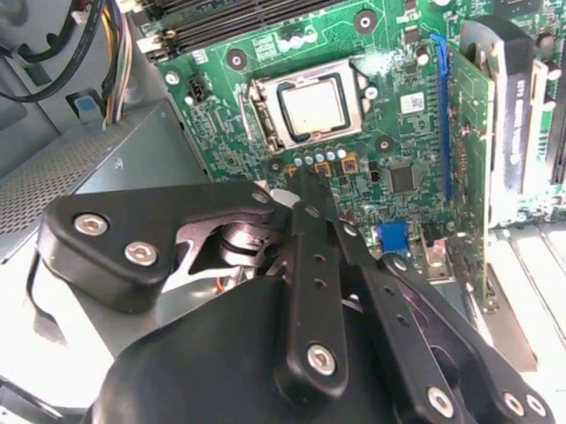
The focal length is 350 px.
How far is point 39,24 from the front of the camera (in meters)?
0.221

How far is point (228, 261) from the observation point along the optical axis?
11.3cm

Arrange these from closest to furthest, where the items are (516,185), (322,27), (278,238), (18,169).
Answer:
(278,238), (516,185), (322,27), (18,169)

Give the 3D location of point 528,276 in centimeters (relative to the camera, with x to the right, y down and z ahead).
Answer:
(16.2, 4.4, 22.8)

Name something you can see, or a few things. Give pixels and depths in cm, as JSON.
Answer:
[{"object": "cpu", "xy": [312, 106], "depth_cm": 21.3}, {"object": "expansion card", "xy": [496, 116], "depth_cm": 13.8}]

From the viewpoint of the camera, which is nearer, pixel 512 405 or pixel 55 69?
pixel 512 405

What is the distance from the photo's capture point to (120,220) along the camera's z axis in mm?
79

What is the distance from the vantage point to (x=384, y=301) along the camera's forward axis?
0.088 m

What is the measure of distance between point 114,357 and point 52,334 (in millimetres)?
30

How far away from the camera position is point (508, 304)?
0.713 ft

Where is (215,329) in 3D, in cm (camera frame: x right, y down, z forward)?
(-1.3, 2.3, 6.8)

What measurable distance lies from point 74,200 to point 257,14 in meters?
0.153

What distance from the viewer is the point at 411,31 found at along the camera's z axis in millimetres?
186

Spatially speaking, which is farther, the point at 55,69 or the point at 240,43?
the point at 55,69

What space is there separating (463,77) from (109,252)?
0.534 ft

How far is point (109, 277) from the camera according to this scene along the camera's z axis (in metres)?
0.068

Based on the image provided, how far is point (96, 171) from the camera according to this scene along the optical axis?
16.9cm

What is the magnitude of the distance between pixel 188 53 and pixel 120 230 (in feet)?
0.551
